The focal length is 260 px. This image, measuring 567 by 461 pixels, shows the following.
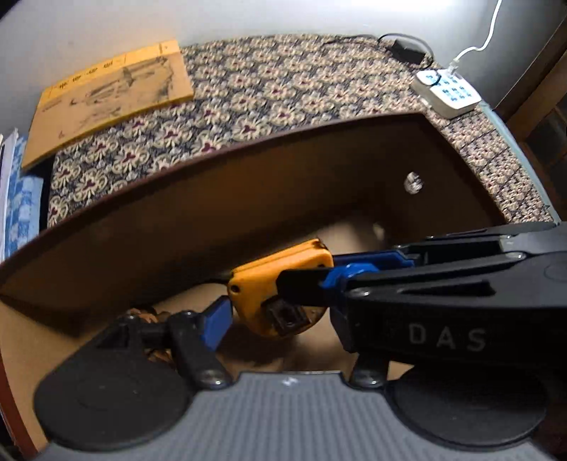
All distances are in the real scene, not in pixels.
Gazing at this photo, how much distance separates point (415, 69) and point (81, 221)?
0.581 m

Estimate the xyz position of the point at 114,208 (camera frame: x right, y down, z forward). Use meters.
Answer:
(-0.081, -0.012, 0.100)

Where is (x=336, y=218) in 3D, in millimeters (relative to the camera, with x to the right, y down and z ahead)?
(41, -15, 237)

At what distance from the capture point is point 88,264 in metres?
0.115

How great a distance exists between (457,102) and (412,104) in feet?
0.303

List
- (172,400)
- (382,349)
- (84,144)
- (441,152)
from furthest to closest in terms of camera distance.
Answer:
1. (84,144)
2. (441,152)
3. (382,349)
4. (172,400)

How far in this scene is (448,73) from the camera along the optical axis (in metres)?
0.376

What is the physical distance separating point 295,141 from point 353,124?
4.0 cm

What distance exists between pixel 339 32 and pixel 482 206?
48.1 cm

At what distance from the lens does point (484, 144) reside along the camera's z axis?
0.362 meters

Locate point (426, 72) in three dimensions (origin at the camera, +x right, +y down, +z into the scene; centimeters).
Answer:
(24.2, -29.3, 36.1)

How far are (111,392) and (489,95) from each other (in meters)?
1.502

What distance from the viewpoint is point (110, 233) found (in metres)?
0.110

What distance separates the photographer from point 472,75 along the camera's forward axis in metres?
0.698

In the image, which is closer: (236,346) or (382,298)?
(382,298)

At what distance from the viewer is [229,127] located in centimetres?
26.4

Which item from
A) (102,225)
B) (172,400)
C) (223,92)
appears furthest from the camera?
(223,92)

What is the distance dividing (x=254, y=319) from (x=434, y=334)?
0.366ft

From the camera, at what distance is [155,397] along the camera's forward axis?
0.151ft

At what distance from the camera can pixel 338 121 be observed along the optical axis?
0.137 metres

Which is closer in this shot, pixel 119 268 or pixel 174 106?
pixel 119 268

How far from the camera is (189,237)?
6.29 inches

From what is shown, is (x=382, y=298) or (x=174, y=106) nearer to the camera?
(x=382, y=298)
